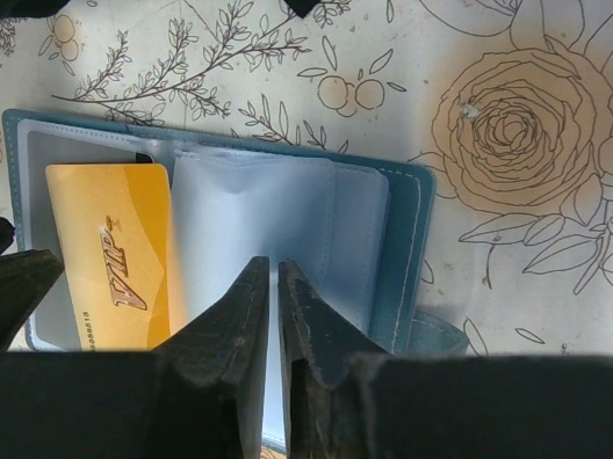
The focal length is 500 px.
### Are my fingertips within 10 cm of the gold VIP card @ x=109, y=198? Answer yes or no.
yes

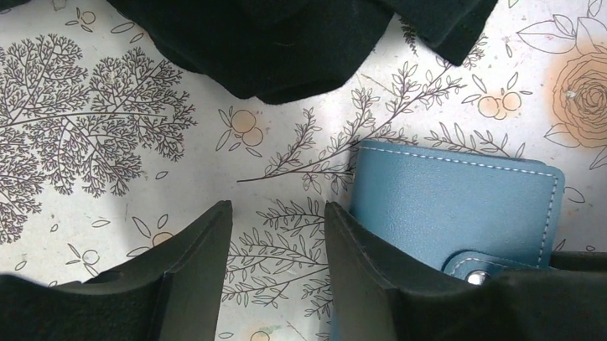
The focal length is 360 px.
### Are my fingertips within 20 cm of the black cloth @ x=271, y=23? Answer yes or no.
yes

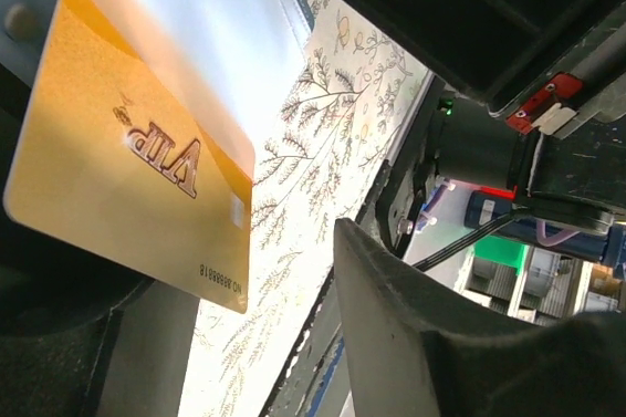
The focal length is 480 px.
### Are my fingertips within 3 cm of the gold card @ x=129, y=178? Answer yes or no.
no

